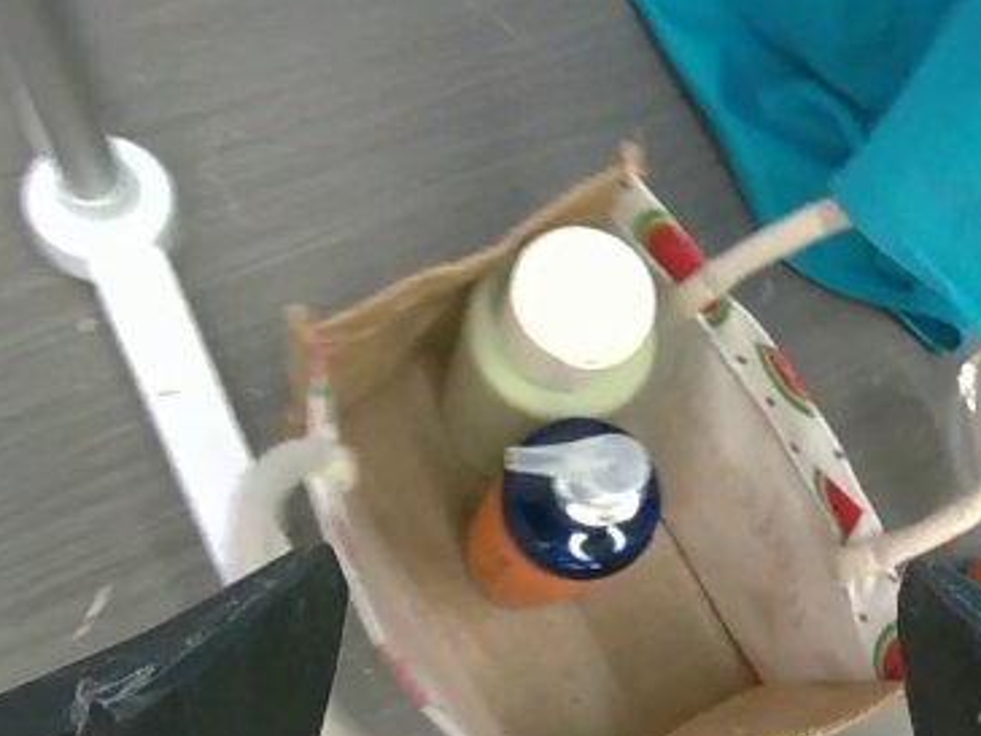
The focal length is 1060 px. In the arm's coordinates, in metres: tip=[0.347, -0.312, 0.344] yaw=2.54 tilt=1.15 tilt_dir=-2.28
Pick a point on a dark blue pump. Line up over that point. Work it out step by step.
Dark blue pump: pixel (572, 508)
Where the gripper would land: (452, 669)
Error right in the image ≈ 0.025 m
Error up in the image ≈ 0.044 m
Image right, in the arm's axes = (cos(yaw), sin(yaw)) = (cos(2.54), sin(2.54)) = (-0.824, 0.566)
Image up, in the arm's axes = (-sin(yaw), cos(yaw)) = (-0.566, -0.824)
Move = error right × image right + error up × image up = 0.025 × (-0.824, 0.566) + 0.044 × (-0.566, -0.824) = (-0.046, -0.022) m
Goal = tip + move = (0.347, -0.312) + (-0.046, -0.022) = (0.301, -0.334) m
Length of the move = √((-0.046)² + (-0.022)²) = 0.051 m
Already lined up (within 0.02 m)? 0.051 ≥ 0.02, so no
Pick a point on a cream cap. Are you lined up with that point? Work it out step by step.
Cream cap: pixel (572, 308)
Where the gripper would land: (452, 669)
Error right in the image ≈ 0.024 m
Error up in the image ≈ 0.110 m
Image right, in the arm's axes = (cos(yaw), sin(yaw)) = (cos(2.54), sin(2.54)) = (-0.824, 0.566)
Image up, in the arm's axes = (-sin(yaw), cos(yaw)) = (-0.566, -0.824)
Move = error right × image right + error up × image up = 0.024 × (-0.824, 0.566) + 0.110 × (-0.566, -0.824) = (-0.082, -0.077) m
Goal = tip + move = (0.347, -0.312) + (-0.082, -0.077) = (0.265, -0.389) m
Length of the move = √((-0.082)² + (-0.077)²) = 0.112 m
Lined up (within 0.02 m)? 0.112 ≥ 0.02, so no
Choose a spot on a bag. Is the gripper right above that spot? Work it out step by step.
Bag: pixel (661, 694)
Where the gripper would land: (452, 669)
Error right in the image ≈ 0.099 m
Error up in the image ≈ -0.006 m
Image right, in the arm's axes = (cos(yaw), sin(yaw)) = (cos(2.54), sin(2.54)) = (-0.824, 0.566)
Image up, in the arm's axes = (-sin(yaw), cos(yaw)) = (-0.566, -0.824)
Move = error right × image right + error up × image up = 0.099 × (-0.824, 0.566) + (-0.006) × (-0.566, -0.824) = (-0.078, 0.061) m
Goal = tip + move = (0.347, -0.312) + (-0.078, 0.061) = (0.269, -0.251) m
Length of the move = √((-0.078)² + 0.061²) = 0.099 m
Lined up (within 0.02 m)? 0.099 ≥ 0.02, so no
